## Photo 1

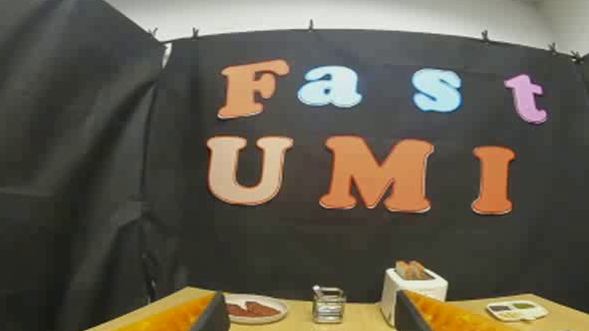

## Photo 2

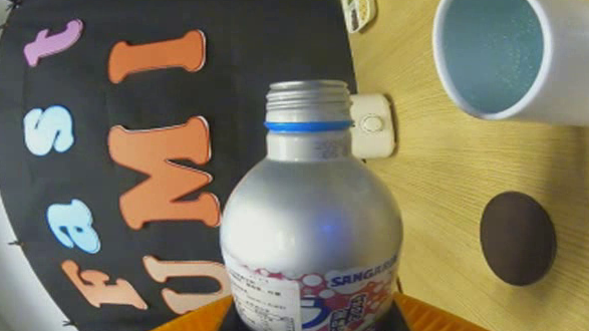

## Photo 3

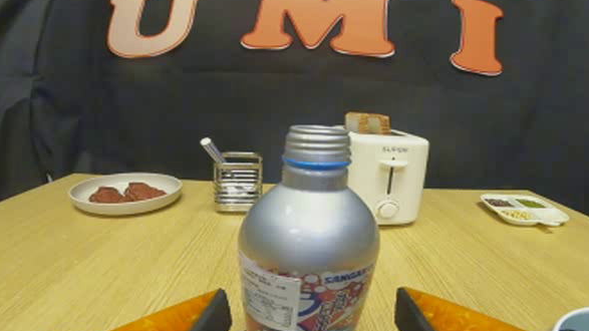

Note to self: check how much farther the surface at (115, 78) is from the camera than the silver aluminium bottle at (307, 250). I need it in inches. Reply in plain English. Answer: The surface at (115, 78) is farther by 24.9 inches.
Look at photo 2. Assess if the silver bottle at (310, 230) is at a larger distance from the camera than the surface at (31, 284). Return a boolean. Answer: False
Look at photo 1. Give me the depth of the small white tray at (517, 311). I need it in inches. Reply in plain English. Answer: That's 28.2 inches.
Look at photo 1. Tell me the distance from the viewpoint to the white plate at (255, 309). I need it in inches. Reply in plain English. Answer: About 32.5 inches from the camera.
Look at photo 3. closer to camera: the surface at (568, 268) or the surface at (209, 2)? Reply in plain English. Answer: That would be the surface at (568, 268).
